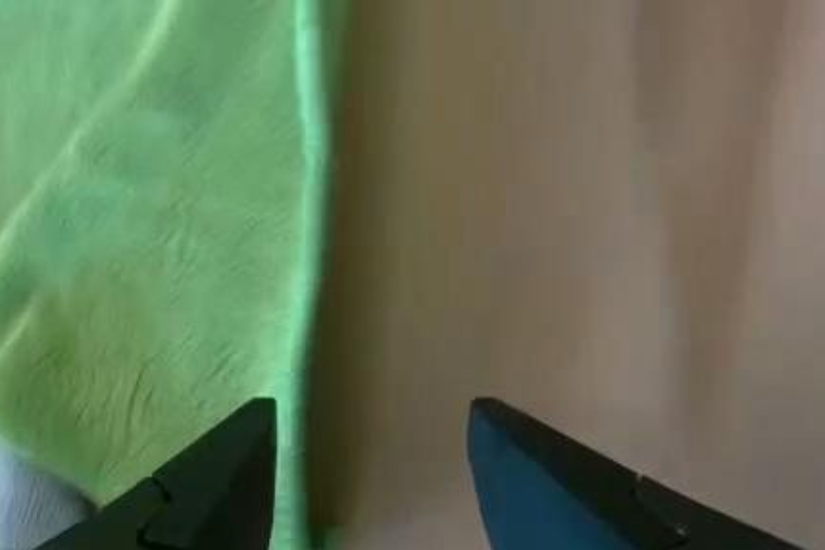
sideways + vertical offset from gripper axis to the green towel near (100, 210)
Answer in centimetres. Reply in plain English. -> The in-plane displacement from the gripper axis to the green towel near (100, 210) amounts to 8.3 centimetres left and 2.1 centimetres up.
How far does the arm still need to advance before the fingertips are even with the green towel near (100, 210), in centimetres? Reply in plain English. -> The approach depth from the fingertips to the green towel near (100, 210) is about 10.3 centimetres.
